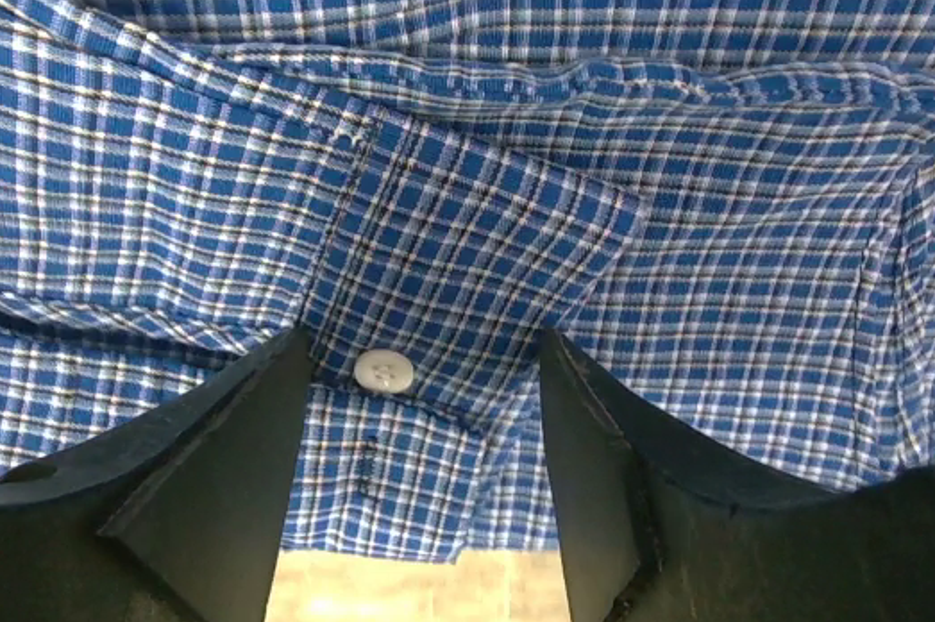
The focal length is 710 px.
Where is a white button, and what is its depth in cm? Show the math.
Position in the image: (379, 370)
Opposite edges: (354, 367), (413, 375)
Span in pixels = √((413 − 354)² + (375 − 367)²) = 60 px
True span ≈ 1.2 cm
Distance = focal length × true span ÷ span in pixels = 710 × 1.2 ÷ 60 = 14.2 cm
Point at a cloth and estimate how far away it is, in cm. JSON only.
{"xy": [435, 99], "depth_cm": 12.0}
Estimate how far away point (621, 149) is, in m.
0.128
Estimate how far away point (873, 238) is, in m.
0.141
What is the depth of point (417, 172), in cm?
12.3
